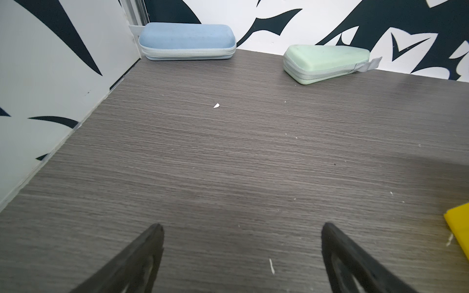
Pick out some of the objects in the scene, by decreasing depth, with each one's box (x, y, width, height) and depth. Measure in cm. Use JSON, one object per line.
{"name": "light blue zipper case", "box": [139, 22, 97, 39], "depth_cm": 31.3}
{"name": "light green zipper case", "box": [283, 45, 99, 40], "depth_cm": 29.2}

